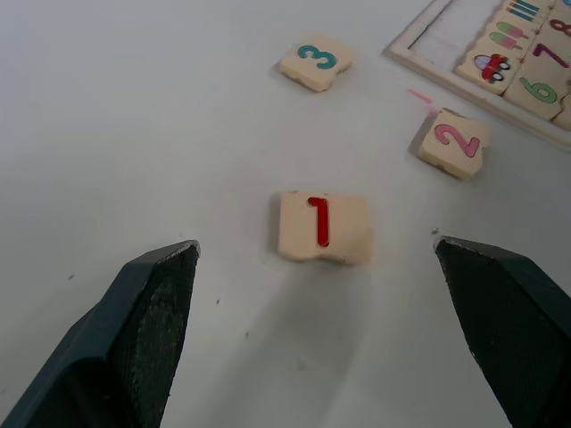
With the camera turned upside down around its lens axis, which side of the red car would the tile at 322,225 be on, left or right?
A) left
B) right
B) right
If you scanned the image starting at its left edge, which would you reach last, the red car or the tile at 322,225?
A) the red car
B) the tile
A) the red car
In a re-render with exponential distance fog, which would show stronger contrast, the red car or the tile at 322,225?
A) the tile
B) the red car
A) the tile
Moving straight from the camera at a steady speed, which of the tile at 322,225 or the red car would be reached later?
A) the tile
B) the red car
B) the red car
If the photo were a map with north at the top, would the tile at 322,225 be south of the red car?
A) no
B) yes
B) yes
